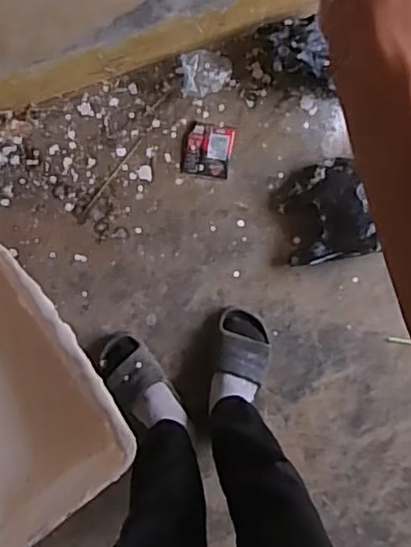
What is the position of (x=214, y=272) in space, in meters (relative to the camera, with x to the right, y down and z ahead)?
(0.014, -0.002, 1.138)

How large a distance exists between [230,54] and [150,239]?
0.36 meters

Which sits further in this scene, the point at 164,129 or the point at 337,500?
the point at 337,500

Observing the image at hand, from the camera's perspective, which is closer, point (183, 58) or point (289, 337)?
point (183, 58)

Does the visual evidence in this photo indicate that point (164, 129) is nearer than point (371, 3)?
No

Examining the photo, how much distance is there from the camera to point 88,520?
120.4 centimetres

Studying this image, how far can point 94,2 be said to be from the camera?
2.122ft

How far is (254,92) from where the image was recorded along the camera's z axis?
1.08m

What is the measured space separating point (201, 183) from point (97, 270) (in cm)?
25.5

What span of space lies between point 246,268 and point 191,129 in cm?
27.8

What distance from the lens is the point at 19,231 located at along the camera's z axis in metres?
1.10

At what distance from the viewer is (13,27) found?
2.093 feet

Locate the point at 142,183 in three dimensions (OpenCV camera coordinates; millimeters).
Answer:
(-117, -167, 1109)

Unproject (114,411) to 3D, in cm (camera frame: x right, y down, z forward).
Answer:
(-5.7, 8.5, 37.4)

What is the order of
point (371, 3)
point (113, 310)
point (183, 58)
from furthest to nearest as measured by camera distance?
point (113, 310) > point (183, 58) > point (371, 3)

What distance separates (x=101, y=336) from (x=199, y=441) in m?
0.28

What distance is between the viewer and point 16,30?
25.63 inches

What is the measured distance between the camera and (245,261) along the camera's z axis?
1.14 metres

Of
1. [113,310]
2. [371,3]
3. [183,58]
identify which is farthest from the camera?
[113,310]

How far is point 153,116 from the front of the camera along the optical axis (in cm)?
108.7

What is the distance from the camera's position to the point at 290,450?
3.926ft

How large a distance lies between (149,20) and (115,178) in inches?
14.42

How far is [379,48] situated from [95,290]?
2.938 feet
